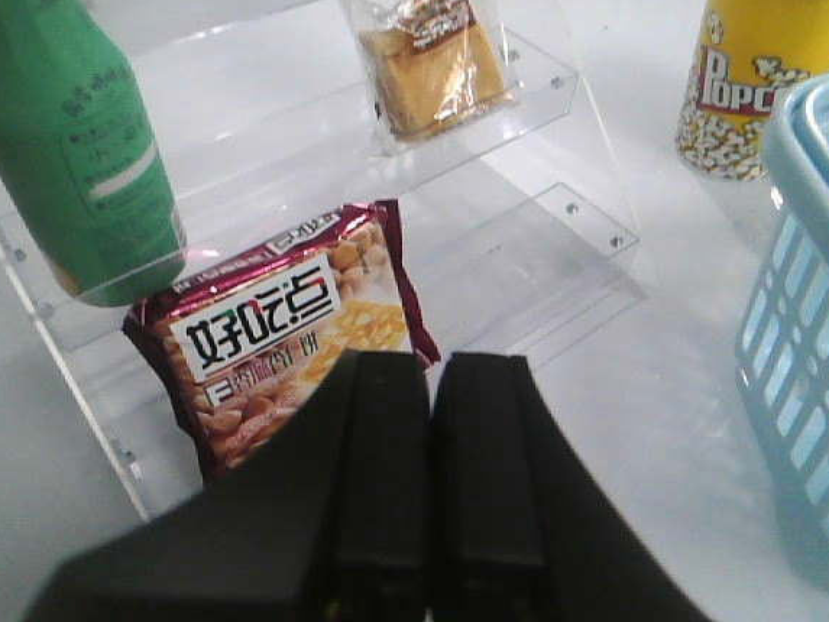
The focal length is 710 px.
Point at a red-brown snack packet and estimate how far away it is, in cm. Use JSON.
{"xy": [242, 336], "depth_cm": 33.9}
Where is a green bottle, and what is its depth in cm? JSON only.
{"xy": [60, 114], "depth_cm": 27.8}
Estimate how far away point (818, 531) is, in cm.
36.1
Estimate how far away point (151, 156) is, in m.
0.32
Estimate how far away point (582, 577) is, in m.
0.07
